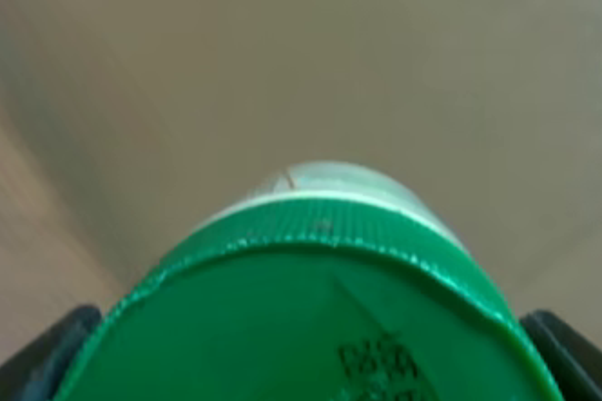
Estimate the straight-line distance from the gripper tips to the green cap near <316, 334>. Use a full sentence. From the fingertips, the distance to the green cap near <316, 334> comes to 2.8 cm.
